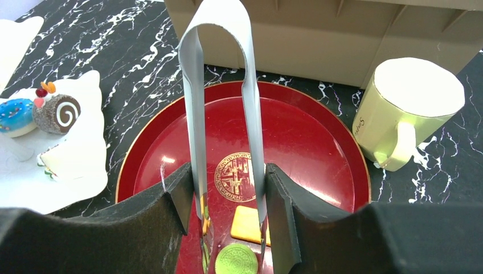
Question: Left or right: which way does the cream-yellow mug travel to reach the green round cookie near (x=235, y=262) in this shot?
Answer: left

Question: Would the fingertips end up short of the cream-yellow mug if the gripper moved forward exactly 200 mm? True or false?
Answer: False.

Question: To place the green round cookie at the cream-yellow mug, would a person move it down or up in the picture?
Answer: up

